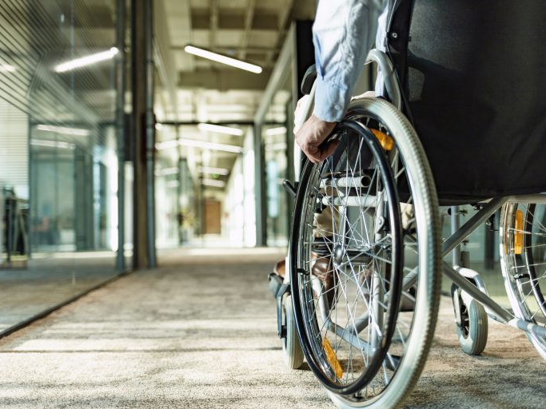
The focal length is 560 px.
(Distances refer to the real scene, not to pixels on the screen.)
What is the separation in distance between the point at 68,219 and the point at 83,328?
3.64 ft

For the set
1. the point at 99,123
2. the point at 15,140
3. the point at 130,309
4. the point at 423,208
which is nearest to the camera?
the point at 423,208

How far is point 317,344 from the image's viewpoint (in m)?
1.21

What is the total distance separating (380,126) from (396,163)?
75mm

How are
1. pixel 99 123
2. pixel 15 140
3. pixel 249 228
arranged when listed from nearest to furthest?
pixel 15 140 < pixel 99 123 < pixel 249 228

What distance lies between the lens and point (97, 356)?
1642mm

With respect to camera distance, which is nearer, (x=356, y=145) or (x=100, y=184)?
(x=356, y=145)

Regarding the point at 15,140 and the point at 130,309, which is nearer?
the point at 15,140

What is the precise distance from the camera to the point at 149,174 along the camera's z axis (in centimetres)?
545

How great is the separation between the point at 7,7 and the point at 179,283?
219cm

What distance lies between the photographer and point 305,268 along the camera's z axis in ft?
4.20

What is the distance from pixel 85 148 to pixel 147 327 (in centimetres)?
168

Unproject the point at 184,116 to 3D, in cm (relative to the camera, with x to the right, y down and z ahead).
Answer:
(-224, -223, 1420)

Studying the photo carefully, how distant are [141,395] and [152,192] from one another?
172 inches

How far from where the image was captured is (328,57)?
99 cm

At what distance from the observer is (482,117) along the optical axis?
99 cm

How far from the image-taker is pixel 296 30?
5749 millimetres

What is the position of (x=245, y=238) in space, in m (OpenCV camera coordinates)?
(-0.61, 0.77, 12.72)

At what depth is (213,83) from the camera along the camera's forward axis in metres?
10.8

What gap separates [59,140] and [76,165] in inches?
15.7

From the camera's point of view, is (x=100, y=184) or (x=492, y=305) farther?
(x=100, y=184)

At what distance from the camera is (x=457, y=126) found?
0.99m

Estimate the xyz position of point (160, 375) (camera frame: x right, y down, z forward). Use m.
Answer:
(-0.28, 0.43, 1.41)
